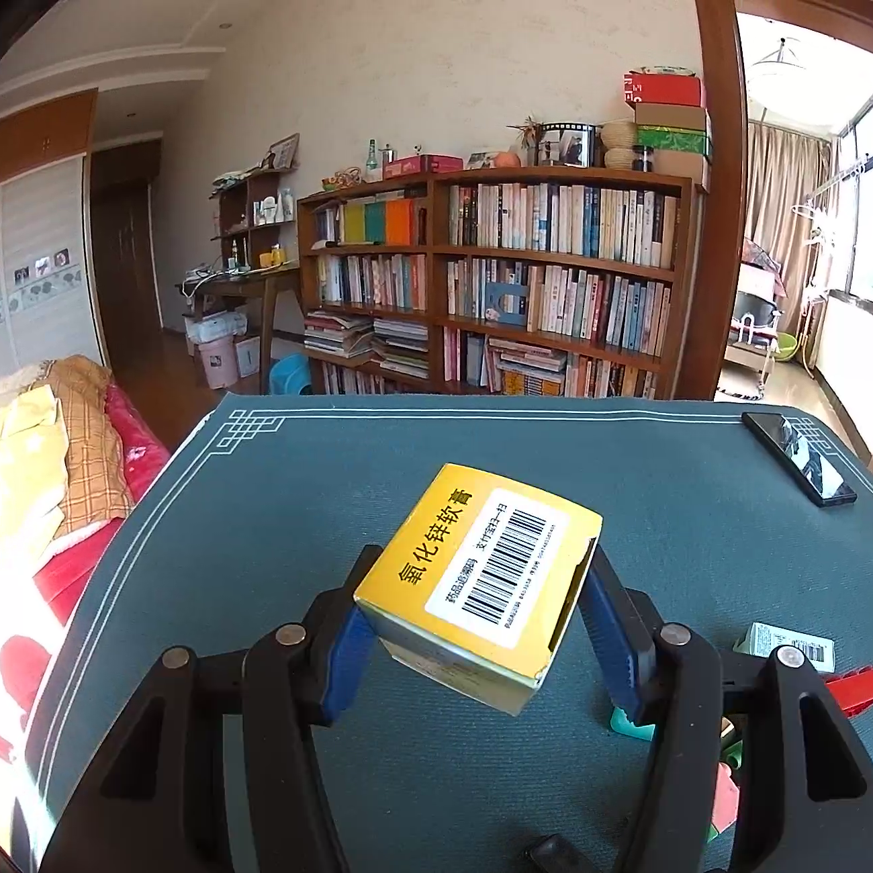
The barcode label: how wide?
2.0 cm
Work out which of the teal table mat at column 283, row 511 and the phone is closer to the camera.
The teal table mat
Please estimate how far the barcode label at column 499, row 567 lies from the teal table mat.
24.7 cm
